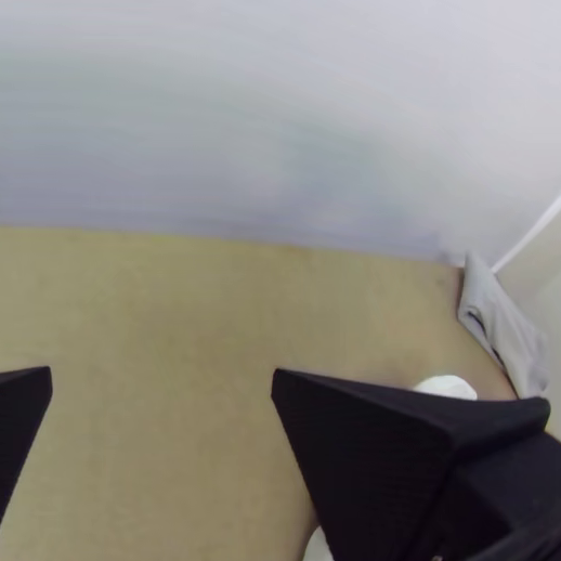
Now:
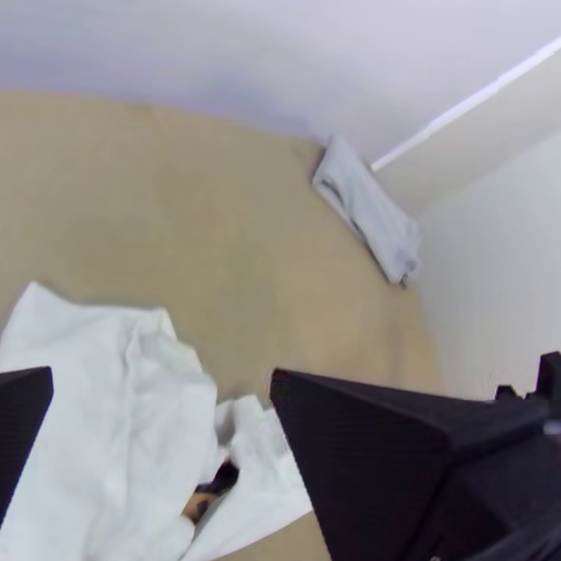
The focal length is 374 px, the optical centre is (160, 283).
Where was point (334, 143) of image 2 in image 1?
[470, 262]
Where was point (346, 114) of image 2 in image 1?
[473, 223]
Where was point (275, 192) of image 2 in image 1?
[428, 334]
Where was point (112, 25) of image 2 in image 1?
[257, 152]
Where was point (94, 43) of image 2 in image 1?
[237, 173]
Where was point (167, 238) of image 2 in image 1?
hidden
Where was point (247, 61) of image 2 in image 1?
[390, 183]
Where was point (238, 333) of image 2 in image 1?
hidden
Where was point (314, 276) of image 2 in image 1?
hidden
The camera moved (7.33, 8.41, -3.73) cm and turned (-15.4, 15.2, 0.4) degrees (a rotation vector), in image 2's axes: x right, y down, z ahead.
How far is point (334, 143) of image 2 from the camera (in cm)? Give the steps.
Match in image 1: (470, 262)
Lens distortion: too large to triangulate
Estimated depth ≈ 62.6 cm
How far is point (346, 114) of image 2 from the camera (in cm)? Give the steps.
Match in image 1: (473, 223)
Lens distortion: too large to triangulate
Estimated depth ≈ 71.6 cm
